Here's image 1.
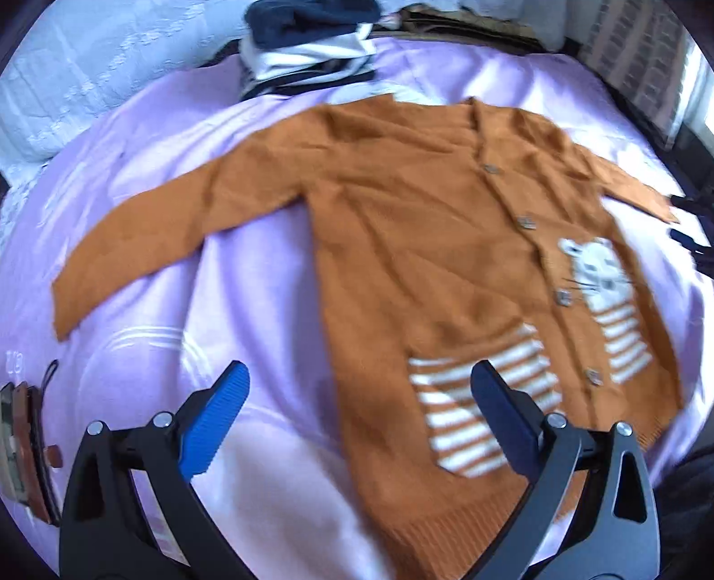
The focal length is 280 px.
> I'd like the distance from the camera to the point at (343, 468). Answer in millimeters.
127
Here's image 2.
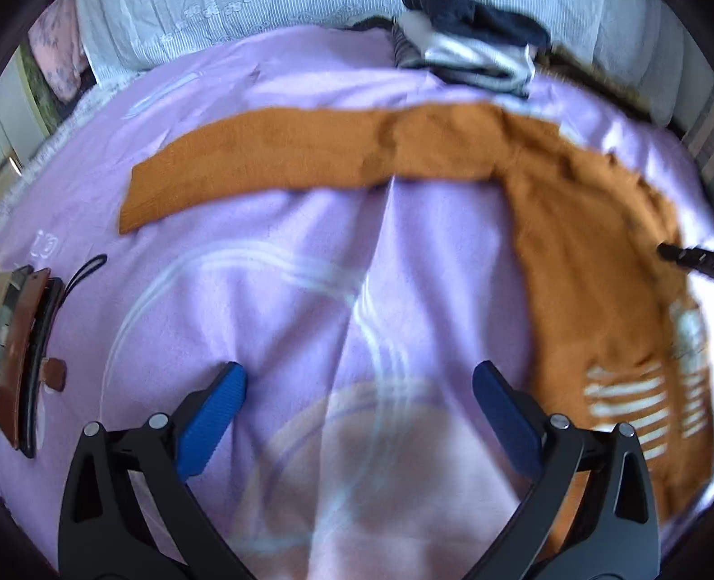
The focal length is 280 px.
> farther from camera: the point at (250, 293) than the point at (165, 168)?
no
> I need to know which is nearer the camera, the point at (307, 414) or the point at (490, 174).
point at (307, 414)
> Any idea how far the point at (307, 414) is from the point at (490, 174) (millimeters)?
193
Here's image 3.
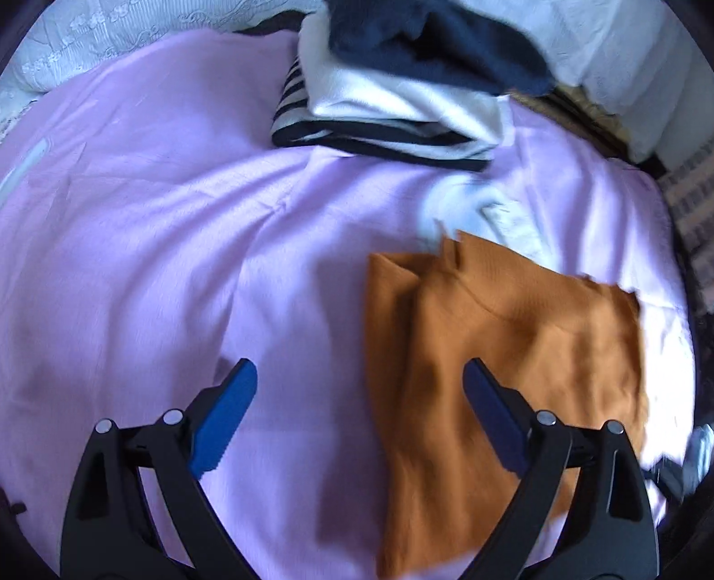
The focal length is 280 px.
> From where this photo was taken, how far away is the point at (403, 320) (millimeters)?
138
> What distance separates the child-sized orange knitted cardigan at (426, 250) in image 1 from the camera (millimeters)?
183
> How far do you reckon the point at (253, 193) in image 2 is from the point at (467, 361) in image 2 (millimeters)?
158
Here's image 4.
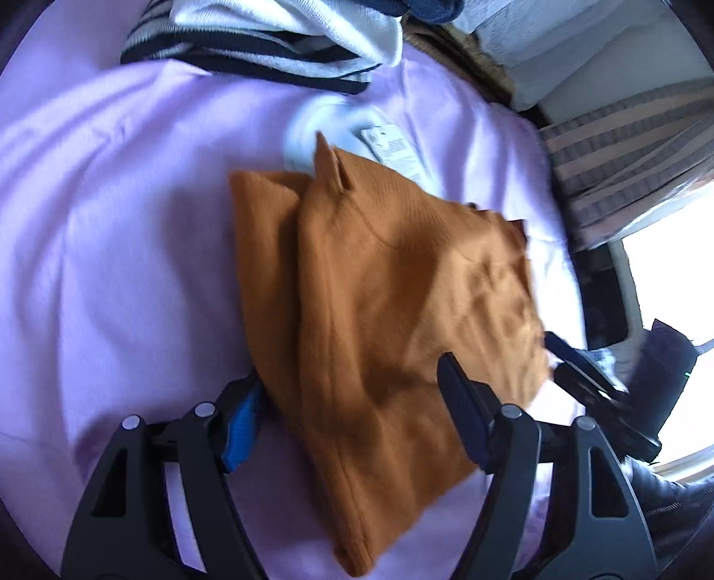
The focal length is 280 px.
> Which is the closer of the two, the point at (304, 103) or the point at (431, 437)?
point at (431, 437)
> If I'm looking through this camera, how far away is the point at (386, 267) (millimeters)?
129
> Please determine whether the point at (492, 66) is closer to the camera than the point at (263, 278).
no
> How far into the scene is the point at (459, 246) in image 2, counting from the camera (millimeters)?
150
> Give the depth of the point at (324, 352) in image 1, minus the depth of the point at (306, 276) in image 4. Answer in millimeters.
63
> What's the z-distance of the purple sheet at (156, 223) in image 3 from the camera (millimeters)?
139
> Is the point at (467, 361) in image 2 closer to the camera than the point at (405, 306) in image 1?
yes
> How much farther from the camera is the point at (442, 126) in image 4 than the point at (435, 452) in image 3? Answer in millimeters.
162
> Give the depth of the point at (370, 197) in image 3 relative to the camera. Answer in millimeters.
180
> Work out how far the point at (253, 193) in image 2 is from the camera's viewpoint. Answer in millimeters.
163
